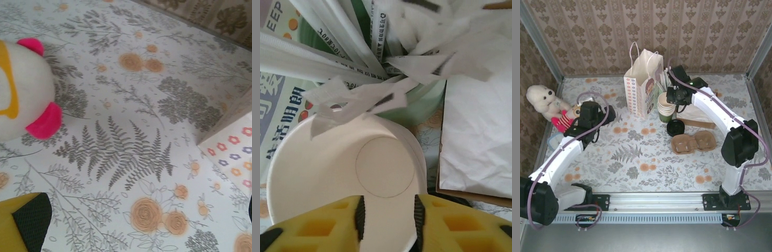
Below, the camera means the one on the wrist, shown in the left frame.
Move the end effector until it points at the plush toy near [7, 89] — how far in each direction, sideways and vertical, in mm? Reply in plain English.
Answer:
About 131 millimetres to the left and 21 millimetres up.
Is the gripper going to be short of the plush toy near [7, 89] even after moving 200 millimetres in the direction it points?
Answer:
no
